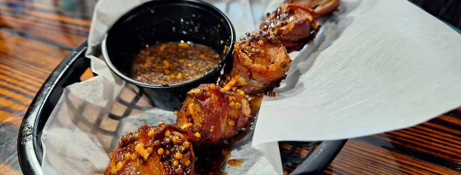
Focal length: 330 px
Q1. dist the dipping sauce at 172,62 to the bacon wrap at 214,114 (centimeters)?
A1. roughly 7.0 cm

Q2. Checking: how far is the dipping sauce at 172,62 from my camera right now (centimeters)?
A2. Approximately 19.7 cm.

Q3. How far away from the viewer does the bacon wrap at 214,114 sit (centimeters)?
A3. Looks like 13.9 cm.

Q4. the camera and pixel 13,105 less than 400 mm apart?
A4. Yes.

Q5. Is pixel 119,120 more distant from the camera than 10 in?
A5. No.

